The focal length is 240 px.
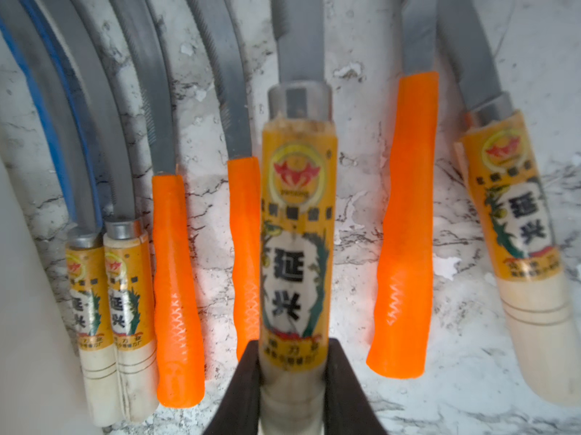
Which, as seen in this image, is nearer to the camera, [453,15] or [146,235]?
[453,15]

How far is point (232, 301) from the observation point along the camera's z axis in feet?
0.503

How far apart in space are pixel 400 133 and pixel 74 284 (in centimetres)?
18.5

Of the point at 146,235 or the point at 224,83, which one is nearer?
the point at 224,83

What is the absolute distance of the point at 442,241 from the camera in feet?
0.425

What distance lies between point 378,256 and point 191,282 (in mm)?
108

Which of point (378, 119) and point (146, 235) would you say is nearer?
point (378, 119)

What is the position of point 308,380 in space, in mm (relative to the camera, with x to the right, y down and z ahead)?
(5, 40, 64)

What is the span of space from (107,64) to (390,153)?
0.143m

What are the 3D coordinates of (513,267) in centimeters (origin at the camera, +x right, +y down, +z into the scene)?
(9.5, 2.0, 10.6)

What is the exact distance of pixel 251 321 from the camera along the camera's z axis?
137mm

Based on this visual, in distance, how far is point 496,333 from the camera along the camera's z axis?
5.63 inches

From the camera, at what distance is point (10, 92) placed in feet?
0.414

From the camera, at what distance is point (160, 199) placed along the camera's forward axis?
126 mm

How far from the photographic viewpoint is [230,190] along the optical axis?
0.124 meters

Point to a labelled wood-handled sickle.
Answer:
(294,233)

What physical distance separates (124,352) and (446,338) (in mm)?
192

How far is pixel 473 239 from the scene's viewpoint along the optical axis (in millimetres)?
128
